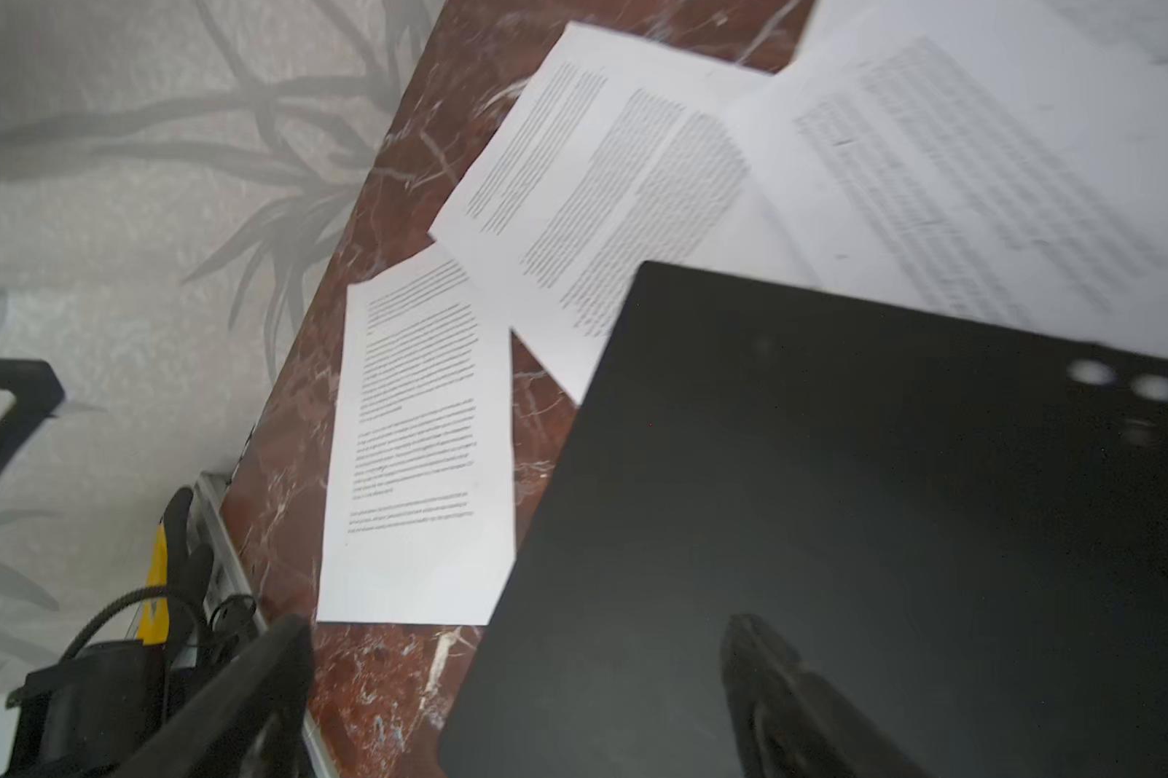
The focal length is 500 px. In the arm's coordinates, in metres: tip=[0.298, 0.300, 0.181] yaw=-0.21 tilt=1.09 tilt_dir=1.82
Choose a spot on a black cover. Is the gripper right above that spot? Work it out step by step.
Black cover: pixel (852, 470)
Going straight down, the gripper lands at: (759, 620)
Error right in the picture ≈ 0.048 m
Error up in the picture ≈ 0.052 m
Picture right, in the arm's axes = (cos(yaw), sin(yaw)) = (cos(-0.21), sin(-0.21)) = (0.978, -0.208)
Picture up, in the arm's axes = (-sin(yaw), cos(yaw)) = (0.208, 0.978)
Move = error right × picture right + error up × picture up = 0.048 × (0.978, -0.208) + 0.052 × (0.208, 0.978) = (0.058, 0.041) m
Target = tip + move = (0.298, 0.300) + (0.058, 0.041) = (0.356, 0.341) m
Length of the move = √(0.058² + 0.041²) = 0.071 m
Lined up (within 0.02 m)? 0.071 ≥ 0.02, so no
